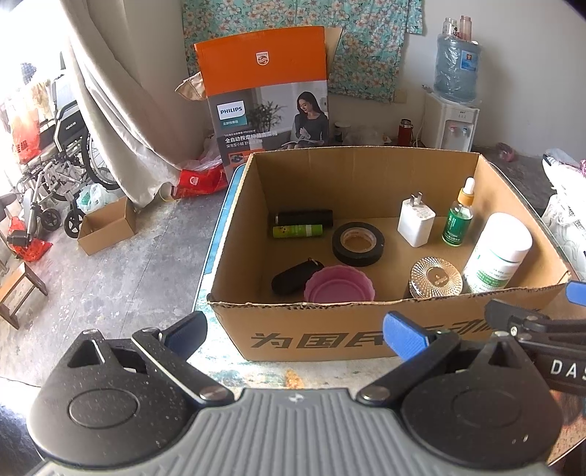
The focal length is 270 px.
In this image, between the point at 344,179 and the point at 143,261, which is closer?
the point at 344,179

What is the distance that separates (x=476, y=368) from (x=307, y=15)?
1686 mm

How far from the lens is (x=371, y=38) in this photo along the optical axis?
1.163 m

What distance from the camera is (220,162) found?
1.215m

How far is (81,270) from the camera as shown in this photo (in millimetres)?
1026

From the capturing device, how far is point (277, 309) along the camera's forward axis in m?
0.177

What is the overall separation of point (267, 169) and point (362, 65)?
4.673 feet

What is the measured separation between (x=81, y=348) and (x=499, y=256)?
29.8 cm

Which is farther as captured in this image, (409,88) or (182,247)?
(409,88)

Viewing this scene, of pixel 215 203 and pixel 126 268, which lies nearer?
pixel 126 268

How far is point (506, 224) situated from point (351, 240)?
197 mm

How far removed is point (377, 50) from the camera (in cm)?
121.5

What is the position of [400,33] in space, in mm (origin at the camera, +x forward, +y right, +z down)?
(1114, 607, -1236)

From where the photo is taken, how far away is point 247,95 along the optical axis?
868 mm

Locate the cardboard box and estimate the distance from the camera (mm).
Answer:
(322, 330), 197 mm

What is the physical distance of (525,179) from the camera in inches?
50.37

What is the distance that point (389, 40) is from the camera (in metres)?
1.159

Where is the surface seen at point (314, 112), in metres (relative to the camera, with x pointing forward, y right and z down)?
(0.946, 0.074, -0.518)
